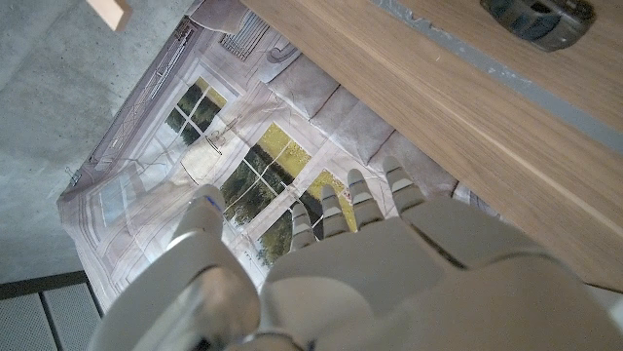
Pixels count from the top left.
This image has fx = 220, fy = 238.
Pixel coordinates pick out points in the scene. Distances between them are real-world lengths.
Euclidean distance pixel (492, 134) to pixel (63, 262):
74.0 inches
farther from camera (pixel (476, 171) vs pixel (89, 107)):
pixel (89, 107)
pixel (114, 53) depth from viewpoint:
30.7 inches
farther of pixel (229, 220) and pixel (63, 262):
pixel (63, 262)
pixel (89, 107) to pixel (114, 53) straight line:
8.8 inches
